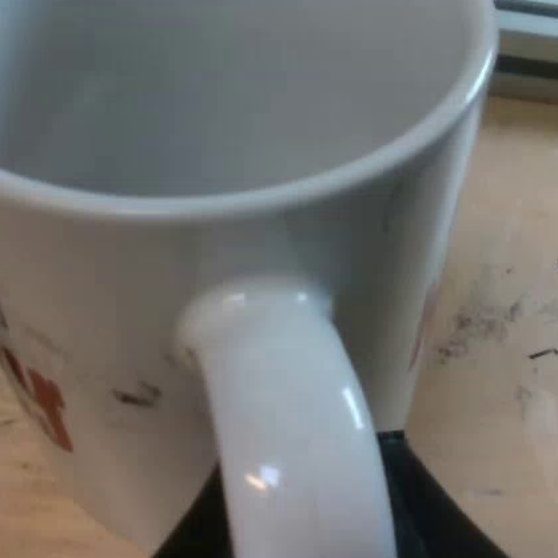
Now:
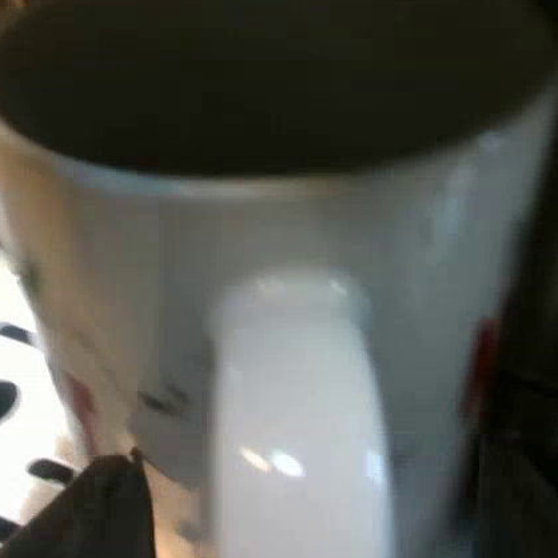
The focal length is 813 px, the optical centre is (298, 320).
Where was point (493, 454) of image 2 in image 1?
on the gripper
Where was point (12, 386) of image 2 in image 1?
out of view
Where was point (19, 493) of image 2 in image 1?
out of view
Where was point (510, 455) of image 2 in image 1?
on the gripper
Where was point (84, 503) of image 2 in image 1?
on the gripper
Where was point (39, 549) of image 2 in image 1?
on the gripper
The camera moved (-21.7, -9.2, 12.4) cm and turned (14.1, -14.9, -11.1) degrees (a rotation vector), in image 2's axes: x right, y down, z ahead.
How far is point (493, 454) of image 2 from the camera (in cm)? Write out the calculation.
In image 1: it moves with the camera, so can't triangulate
Depth by eye ≈ 10.6 cm
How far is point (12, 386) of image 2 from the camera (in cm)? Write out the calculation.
In image 1: out of view, so can't triangulate
Depth by eye ≈ 20.2 cm
